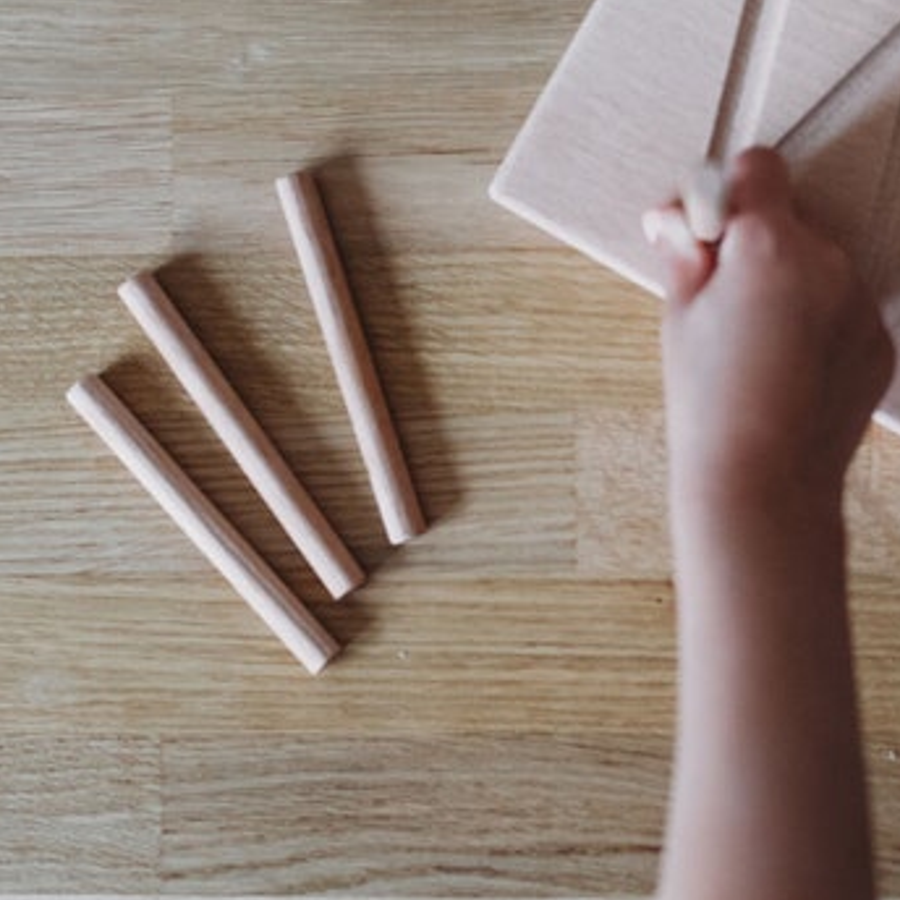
Q1. The wooden stick at (351, 357) length (cm)? Digits only.
A1. 12.0

Q2. Quick check: width of the wooden stick at (351, 357) (cm)? Digits only.
A2. 1.1

